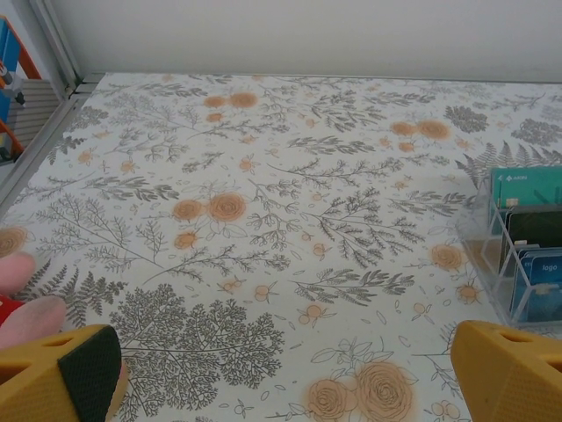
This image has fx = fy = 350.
Which is closer to the manipulator's fingertips, the card holder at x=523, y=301 or the pink plush at x=38, y=318? closer: the pink plush
